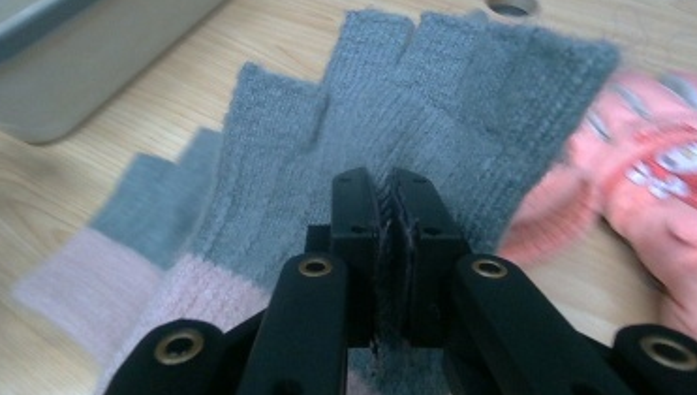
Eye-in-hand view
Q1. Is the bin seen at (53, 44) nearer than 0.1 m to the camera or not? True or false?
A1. false

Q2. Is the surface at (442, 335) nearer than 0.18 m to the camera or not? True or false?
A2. true

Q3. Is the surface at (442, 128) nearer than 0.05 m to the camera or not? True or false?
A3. false

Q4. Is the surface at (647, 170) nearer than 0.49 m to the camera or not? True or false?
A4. true

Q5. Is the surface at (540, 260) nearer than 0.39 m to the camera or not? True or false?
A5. true

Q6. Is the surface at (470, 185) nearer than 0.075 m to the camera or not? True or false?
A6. false

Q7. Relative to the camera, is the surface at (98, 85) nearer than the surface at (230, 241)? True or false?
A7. false

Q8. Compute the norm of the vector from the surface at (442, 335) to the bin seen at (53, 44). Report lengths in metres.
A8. 0.305 m

